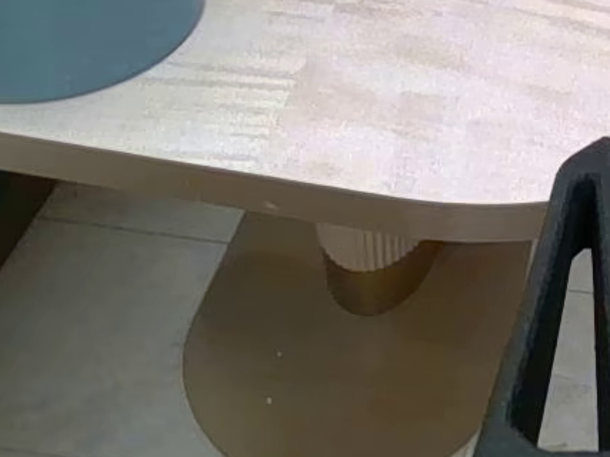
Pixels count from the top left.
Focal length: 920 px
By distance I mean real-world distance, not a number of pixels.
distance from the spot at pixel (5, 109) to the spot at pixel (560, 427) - 808 millimetres
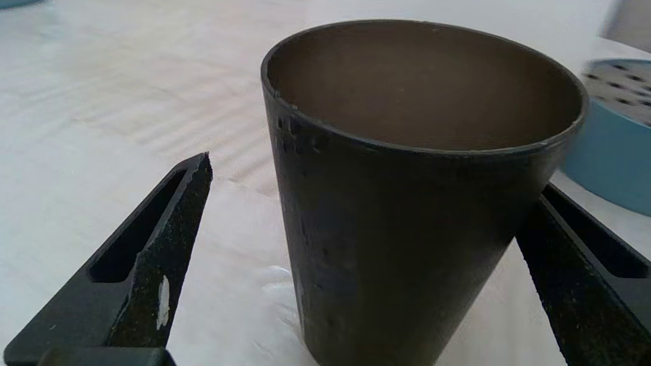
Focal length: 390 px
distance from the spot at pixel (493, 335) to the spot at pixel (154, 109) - 327 millimetres
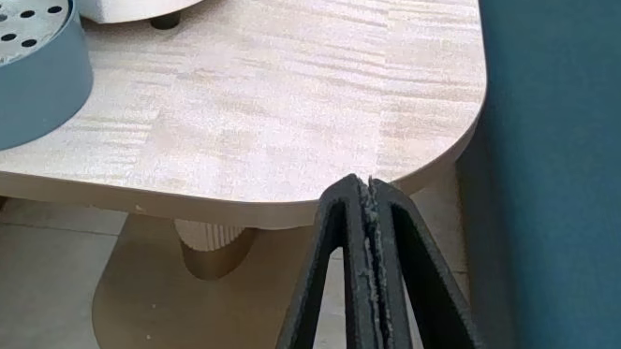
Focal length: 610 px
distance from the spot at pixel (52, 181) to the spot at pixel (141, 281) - 822 millimetres
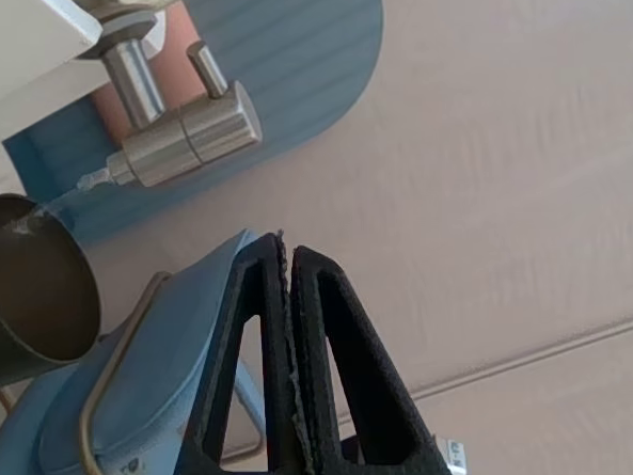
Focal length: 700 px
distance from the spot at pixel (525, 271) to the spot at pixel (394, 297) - 234 millimetres
